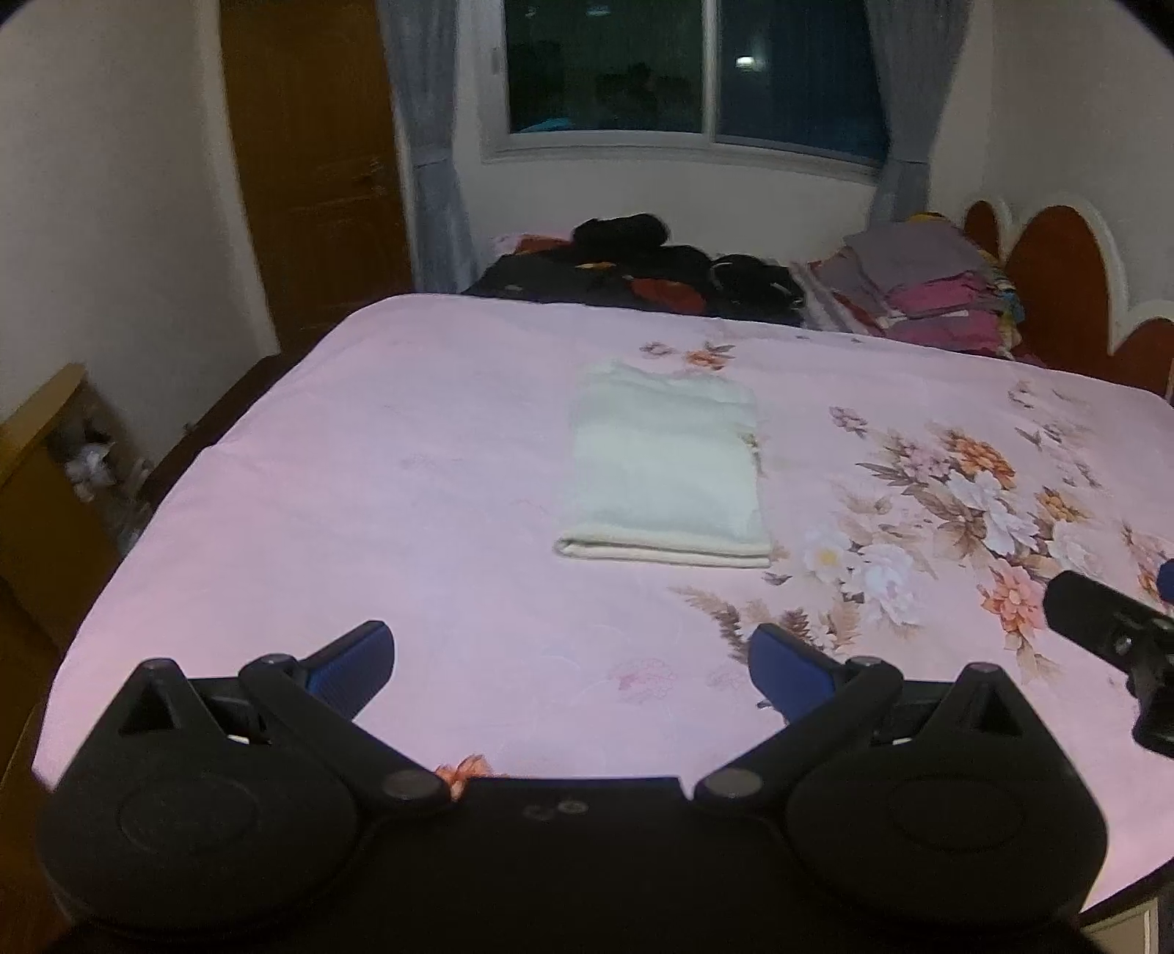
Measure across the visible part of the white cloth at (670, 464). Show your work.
Real size ≈ 17.4 cm
Edge pixels: (573, 458), (757, 470)
Size in pixels = √((757 − 573)² + (470 − 458)²) = 184 px
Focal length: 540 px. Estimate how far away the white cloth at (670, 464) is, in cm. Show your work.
Depth = focal length × real size / size in pixels = 540 × 17.4 / 184 = 51.1 cm
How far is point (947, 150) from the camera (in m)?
1.42
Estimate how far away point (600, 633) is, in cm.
37.5
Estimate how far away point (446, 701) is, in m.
0.33
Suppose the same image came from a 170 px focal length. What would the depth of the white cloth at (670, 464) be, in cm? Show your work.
Depth = focal length × real size / size in pixels = 170 × 17.4 / 184 = 16.1 cm
